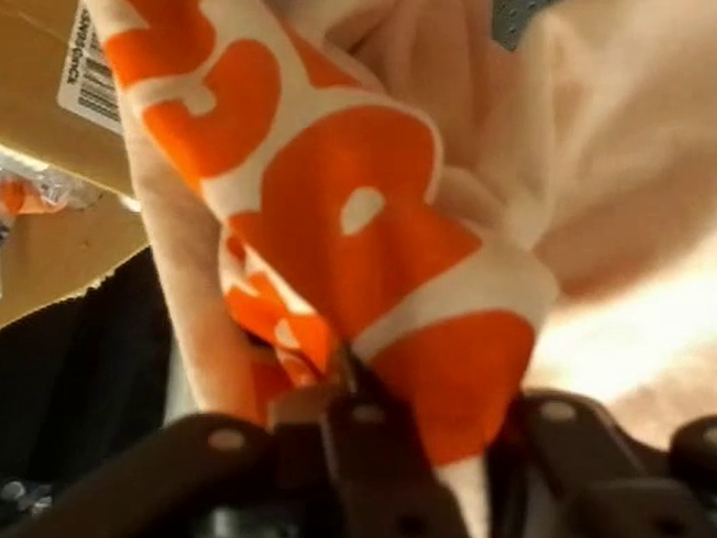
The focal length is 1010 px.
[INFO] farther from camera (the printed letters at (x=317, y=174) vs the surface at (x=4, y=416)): The surface at (x=4, y=416)
